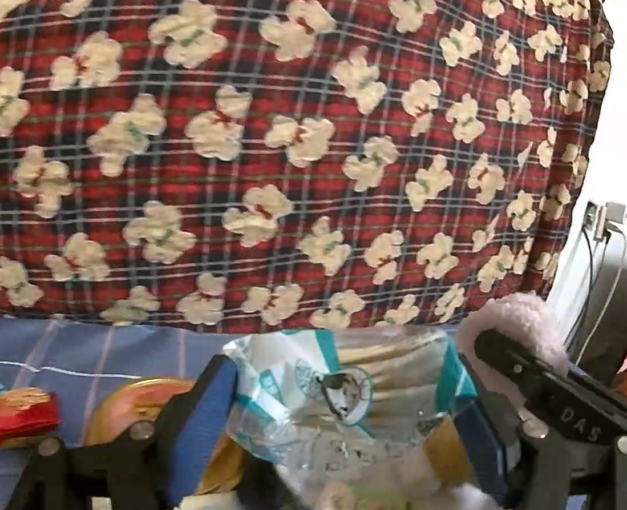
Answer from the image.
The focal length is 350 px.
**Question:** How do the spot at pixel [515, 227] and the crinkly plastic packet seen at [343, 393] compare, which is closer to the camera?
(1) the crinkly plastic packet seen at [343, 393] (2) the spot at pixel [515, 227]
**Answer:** 1

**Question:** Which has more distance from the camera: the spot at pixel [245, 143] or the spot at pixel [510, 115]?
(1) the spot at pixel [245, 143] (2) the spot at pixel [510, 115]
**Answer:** 2

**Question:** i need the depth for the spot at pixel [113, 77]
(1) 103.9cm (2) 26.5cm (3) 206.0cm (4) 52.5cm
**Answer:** 2

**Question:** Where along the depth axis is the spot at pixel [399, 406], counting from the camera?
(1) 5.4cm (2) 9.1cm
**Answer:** 2

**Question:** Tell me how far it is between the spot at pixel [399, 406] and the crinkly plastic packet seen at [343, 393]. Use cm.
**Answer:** 1.7cm.

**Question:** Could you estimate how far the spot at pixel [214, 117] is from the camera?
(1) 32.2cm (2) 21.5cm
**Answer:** 1

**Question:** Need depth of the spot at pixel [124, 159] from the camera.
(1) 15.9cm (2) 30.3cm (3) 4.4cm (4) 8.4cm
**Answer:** 2

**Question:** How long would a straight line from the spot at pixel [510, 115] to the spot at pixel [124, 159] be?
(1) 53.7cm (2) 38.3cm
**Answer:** 1

